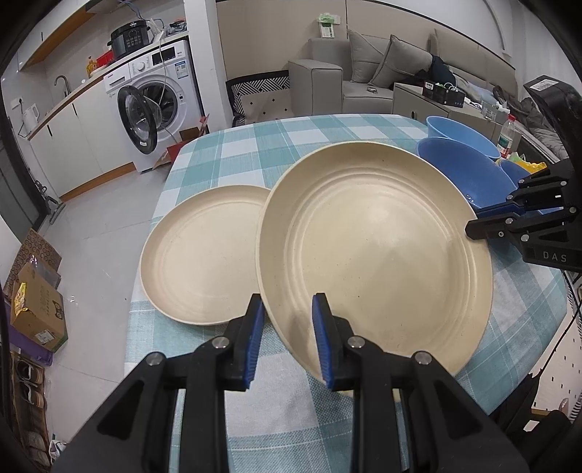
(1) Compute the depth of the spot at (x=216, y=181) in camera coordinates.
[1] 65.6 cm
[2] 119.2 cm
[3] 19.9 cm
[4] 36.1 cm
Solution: [4] 36.1 cm
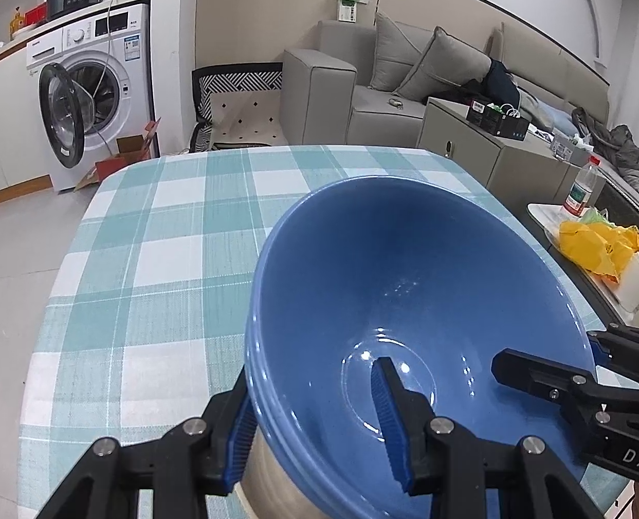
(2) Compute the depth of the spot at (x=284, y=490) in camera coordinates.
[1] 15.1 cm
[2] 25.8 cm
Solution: [1] 15.1 cm
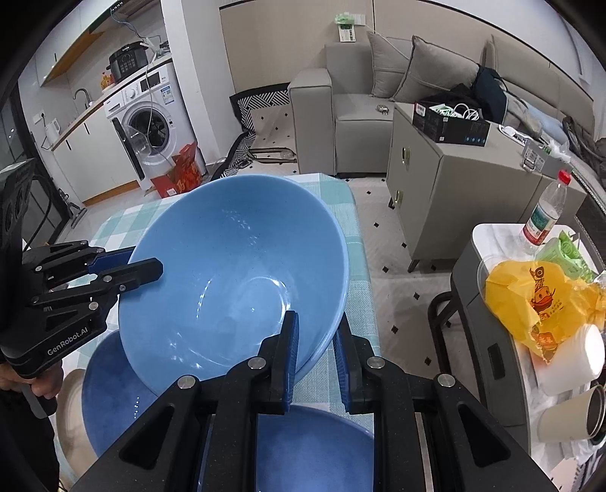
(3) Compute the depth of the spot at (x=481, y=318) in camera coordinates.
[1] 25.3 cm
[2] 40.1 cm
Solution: [2] 40.1 cm
